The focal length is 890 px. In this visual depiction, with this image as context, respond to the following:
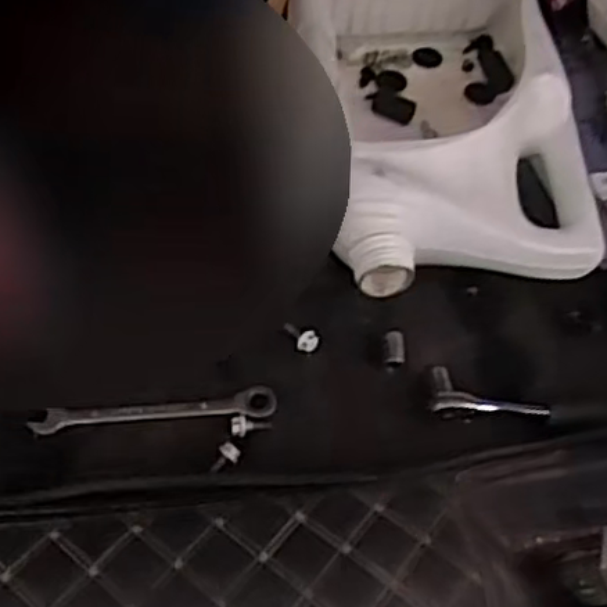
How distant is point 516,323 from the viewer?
2.202 feet

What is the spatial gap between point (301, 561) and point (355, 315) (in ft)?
0.66

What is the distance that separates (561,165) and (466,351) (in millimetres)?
168

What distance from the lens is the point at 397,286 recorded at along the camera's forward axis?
25.17 inches

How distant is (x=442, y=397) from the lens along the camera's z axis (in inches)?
24.14

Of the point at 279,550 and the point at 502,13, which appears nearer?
the point at 279,550

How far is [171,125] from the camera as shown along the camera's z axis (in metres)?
0.67

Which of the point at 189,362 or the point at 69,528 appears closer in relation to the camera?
the point at 69,528

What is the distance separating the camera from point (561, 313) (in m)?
0.67

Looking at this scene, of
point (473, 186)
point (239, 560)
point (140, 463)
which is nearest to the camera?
point (239, 560)

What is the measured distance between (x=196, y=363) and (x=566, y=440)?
0.26 m

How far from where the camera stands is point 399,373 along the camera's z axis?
25.11 inches

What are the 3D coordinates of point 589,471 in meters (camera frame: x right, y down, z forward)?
(0.182, 0.107, 0.557)

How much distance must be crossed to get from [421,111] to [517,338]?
24.3cm

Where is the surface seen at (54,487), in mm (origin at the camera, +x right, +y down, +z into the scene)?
(-160, 118, 570)

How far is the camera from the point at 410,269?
2.076 ft

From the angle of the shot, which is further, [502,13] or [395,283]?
[502,13]

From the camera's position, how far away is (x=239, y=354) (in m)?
0.64

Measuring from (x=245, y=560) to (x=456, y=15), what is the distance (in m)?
0.54

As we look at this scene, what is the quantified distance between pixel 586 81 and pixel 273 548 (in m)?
0.53

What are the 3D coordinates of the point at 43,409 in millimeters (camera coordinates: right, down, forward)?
(-179, 73, 612)

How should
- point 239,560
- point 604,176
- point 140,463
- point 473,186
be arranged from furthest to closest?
1. point 604,176
2. point 473,186
3. point 140,463
4. point 239,560

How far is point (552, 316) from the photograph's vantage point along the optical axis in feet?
2.21
